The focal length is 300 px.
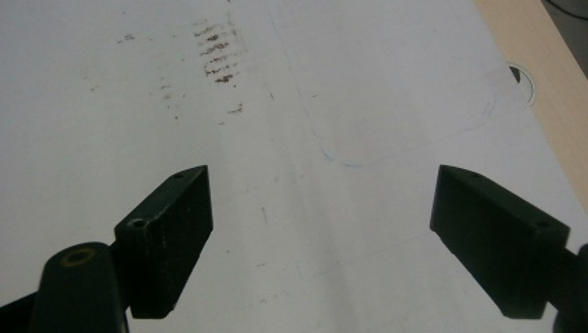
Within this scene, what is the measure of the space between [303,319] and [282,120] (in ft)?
0.55

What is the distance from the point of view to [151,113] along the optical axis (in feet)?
0.89

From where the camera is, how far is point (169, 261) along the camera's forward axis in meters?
0.07

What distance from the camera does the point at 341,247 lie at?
24.8 cm

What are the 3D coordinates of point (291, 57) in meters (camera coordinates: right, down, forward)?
(-0.001, -0.103, 0.285)

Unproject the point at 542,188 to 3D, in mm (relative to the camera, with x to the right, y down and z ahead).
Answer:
(220, 19, 263)

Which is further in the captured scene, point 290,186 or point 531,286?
point 290,186

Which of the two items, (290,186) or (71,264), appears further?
(290,186)

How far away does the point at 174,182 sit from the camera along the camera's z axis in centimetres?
8.7

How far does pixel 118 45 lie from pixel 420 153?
29.9cm

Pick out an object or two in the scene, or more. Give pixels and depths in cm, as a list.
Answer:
- smudged white cover (312, 104): 27.5 cm

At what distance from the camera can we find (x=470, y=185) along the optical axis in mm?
83

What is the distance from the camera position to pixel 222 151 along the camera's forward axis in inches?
10.38

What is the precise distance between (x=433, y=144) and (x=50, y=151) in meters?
0.34

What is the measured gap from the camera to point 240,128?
269mm

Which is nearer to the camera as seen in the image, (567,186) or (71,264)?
(71,264)

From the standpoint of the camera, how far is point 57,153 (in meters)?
0.26

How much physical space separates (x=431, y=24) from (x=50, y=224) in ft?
1.28
